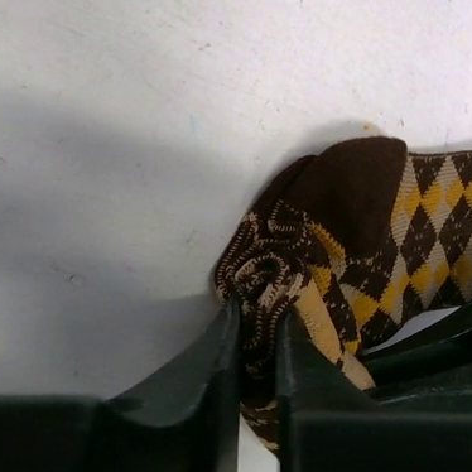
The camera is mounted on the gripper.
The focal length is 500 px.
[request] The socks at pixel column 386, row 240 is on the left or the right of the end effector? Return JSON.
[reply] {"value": "right"}
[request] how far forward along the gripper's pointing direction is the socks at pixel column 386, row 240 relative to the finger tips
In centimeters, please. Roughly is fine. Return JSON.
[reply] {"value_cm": 5}
